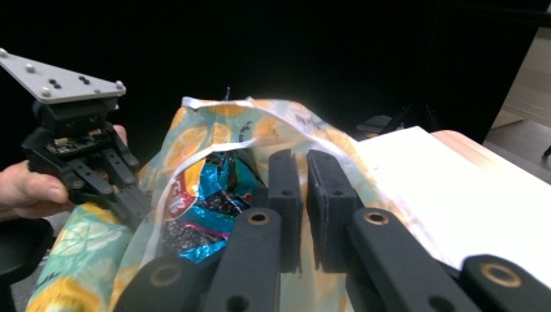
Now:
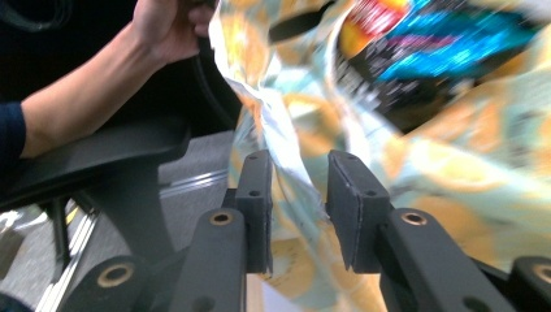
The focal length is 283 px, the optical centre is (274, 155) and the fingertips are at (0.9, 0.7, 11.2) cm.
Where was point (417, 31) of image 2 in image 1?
[201, 220]
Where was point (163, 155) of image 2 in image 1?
[14, 272]
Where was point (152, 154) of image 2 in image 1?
[4, 273]
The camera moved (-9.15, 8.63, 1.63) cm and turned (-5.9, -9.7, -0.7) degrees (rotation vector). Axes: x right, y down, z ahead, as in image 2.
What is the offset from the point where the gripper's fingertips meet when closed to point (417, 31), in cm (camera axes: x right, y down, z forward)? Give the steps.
In image 1: (201, 220)
Lens distortion: small
With the camera's turn undone = (201, 220) rotated by (5.9, 9.7, 0.7) degrees = (251, 188)
Parallax in x = 251 − 417 = -166 px
Pixels from centre = 251 − 274 = -23 px
Depth = (focal length × move right − pixels from centre × move ahead) ÷ parallax = (283 × (-9.15) − (-23) × 1.63) ÷ (-166) = (-2589.45 − (-37.49)) ÷ (-166) = -2551.96 ÷ (-166) = 15.4 cm
Right of the camera = (x − centre x) × depth ÷ focal length = (417 − 274) × 15.4 ÷ 283 = 7.8 cm
Down from the camera = (y − centre y) × depth ÷ focal length = (31 − 155) × 15.4 ÷ 283 = -6.7 cm
Offset = (right, down, depth) − fingertips = (7.8, -6.7, 15.4) − (0.9, 0.7, 11.2) = (6.9, -7.4, 4.2) cm
If I closed now, would that point be between the fingertips? no
